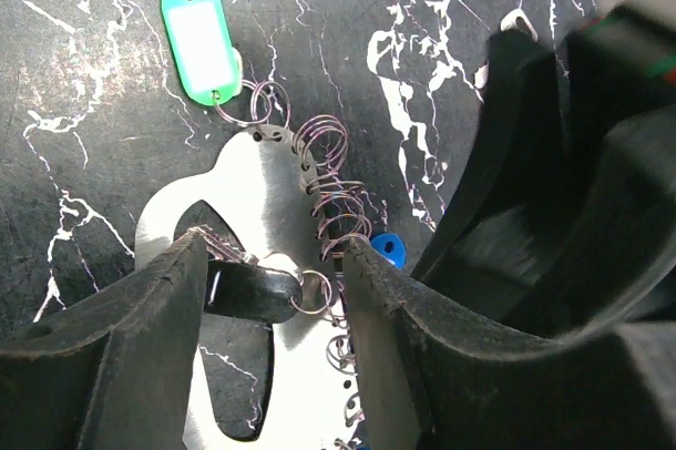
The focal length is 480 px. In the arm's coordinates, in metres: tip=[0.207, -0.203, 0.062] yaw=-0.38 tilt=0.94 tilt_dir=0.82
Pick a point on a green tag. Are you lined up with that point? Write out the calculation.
Green tag: pixel (193, 12)
Spot straight below the gripper: (222, 230)
Error right in the image ≈ -0.013 m
Error up in the image ≈ 0.083 m
Image right, in the arm's axes = (cos(yaw), sin(yaw)) = (cos(-0.38), sin(-0.38)) = (0.929, -0.371)
Image up, in the arm's axes = (-sin(yaw), cos(yaw)) = (0.371, 0.929)
Move = error right × image right + error up × image up = -0.013 × (0.929, -0.371) + 0.083 × (0.371, 0.929) = (0.019, 0.082) m
Goal = tip + move = (0.207, -0.203) + (0.019, 0.082) = (0.226, -0.121) m
Distance to move = √(0.019² + 0.082²) = 0.084 m
Lined up (within 0.02 m)? 0.084 ≥ 0.02, so no
